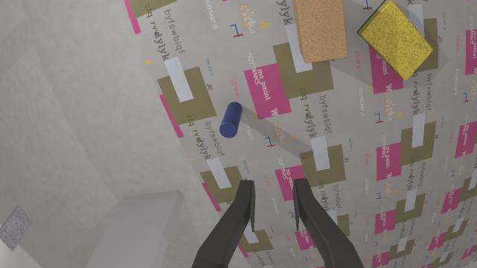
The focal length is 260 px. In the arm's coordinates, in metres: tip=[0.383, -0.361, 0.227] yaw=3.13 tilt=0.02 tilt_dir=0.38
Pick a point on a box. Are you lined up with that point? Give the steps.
Box: at (321, 27)
Spot straight below the gripper: (273, 69)
Gap right in the picture ≈ 0.059 m
Gap up in the picture ≈ 0.075 m
Picture right, in the arm's axes = (cos(yaw), sin(yaw)) = (cos(3.13), sin(3.13)) = (-1.000, 0.012)
Picture up, in the arm's axes = (-sin(yaw), cos(yaw)) = (-0.012, -1.000)
Move = gap right · picture right + gap up · picture up = 0.059 · (-1.000, 0.012) + 0.075 · (-0.012, -1.000) = (-0.060, -0.074) m
Target = tip + move = (0.383, -0.361) + (-0.060, -0.074) = (0.323, -0.435) m
Distance to move = √((-0.060)² + (-0.074)²) = 0.095 m
Lined up (within 0.02 m)? 0.095 ≥ 0.02, so no
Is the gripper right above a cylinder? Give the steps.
Cylinder: at (231, 120)
Spot straight below the gripper: (273, 69)
Gap right in the picture ≈ -0.062 m
Gap up in the picture ≈ -0.054 m
Picture right, in the arm's axes = (cos(yaw), sin(yaw)) = (cos(3.13), sin(3.13)) = (-1.000, 0.012)
Picture up, in the arm's axes = (-sin(yaw), cos(yaw)) = (-0.012, -1.000)
Move = gap right · picture right + gap up · picture up = -0.062 · (-1.000, 0.012) + (-0.054) · (-0.012, -1.000) = (0.063, 0.053) m
Target = tip + move = (0.383, -0.361) + (0.063, 0.053) = (0.446, -0.308) m
Distance to move = √(0.063² + 0.053²) = 0.082 m
Lined up (within 0.02 m)? 0.082 ≥ 0.02, so no
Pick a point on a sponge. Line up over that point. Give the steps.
Sponge: at (395, 39)
Spot straight below the gripper: (273, 69)
Gap right in the picture ≈ 0.183 m
Gap up in the picture ≈ 0.058 m
Picture right, in the arm's axes = (cos(yaw), sin(yaw)) = (cos(3.13), sin(3.13)) = (-1.000, 0.012)
Picture up, in the arm's axes = (-sin(yaw), cos(yaw)) = (-0.012, -1.000)
Move = gap right · picture right + gap up · picture up = 0.183 · (-1.000, 0.012) + 0.058 · (-0.012, -1.000) = (-0.184, -0.056) m
Target = tip + move = (0.383, -0.361) + (-0.184, -0.056) = (0.199, -0.417) m
Distance to move = √((-0.184)² + (-0.056)²) = 0.192 m
Lined up before moving (within 0.02 m)? 0.192 ≥ 0.02, so no
